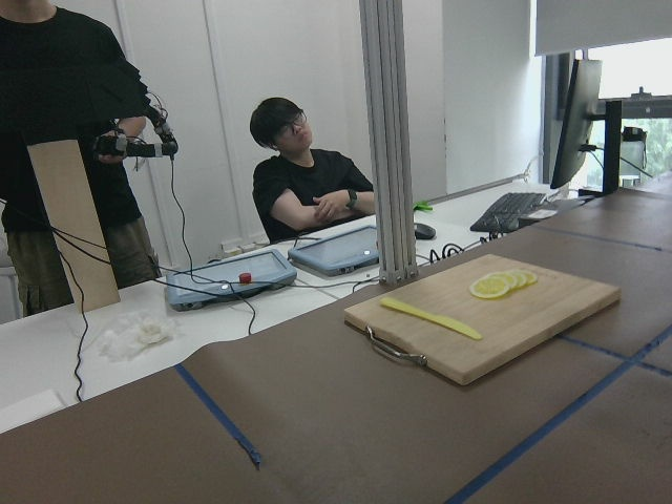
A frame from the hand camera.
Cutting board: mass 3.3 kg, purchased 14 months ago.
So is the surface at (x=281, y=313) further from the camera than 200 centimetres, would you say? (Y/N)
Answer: N.
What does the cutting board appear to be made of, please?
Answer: The cutting board appears to be made of wood.
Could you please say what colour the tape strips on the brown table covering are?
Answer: Blue
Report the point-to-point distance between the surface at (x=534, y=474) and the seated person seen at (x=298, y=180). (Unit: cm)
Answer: Measured in 3D, the distance from the surface at (x=534, y=474) to the seated person seen at (x=298, y=180) is 159 centimetres.
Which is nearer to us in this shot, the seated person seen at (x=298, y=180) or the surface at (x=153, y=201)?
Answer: Between the seated person seen at (x=298, y=180) and the surface at (x=153, y=201), the one that comes first in depth is the seated person seen at (x=298, y=180).
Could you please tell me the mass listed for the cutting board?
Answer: 3.3 kg
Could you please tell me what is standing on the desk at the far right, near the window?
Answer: A computer monitor
